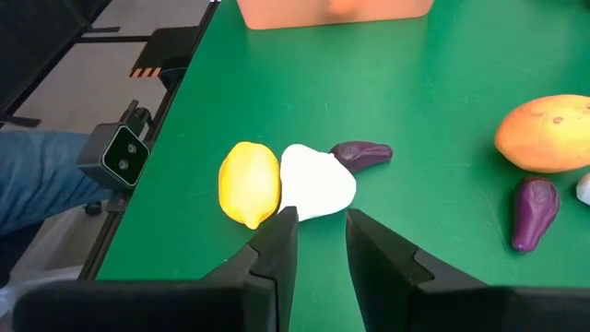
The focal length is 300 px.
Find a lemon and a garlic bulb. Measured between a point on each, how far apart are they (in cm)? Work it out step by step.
Lemon: at (249, 183), depth ≈ 21.1 cm
Garlic bulb: at (316, 181), depth ≈ 20.9 cm
Gap in the image plane ≈ 4.7 cm
Depth gap = 21.1 - 20.9 = 0.2 cm
Straight-line distance = sqrt(gap in the image plane^2 + depth gap^2) = sqrt(4.7^2 + 0.2^2) = 4.7 cm
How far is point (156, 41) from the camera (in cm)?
195.1
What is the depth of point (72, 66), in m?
1.885
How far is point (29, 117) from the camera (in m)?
1.661
